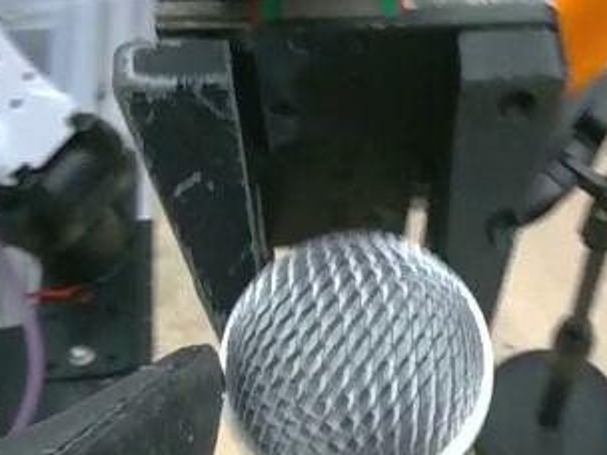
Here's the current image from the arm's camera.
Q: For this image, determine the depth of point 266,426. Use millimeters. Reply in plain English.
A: Point 266,426 sits about 155 millimeters away.
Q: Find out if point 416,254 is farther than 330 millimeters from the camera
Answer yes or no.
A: no
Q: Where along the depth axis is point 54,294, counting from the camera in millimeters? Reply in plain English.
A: Roughly 669 millimeters from the viewpoint.
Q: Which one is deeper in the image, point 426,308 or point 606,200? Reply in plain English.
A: Point 606,200 is further away.
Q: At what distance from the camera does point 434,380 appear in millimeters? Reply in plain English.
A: Roughly 153 millimeters from the viewpoint.
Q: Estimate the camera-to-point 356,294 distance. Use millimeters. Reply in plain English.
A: Roughly 159 millimeters.
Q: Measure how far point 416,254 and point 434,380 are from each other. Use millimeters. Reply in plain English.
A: My estimate is 25 millimeters.
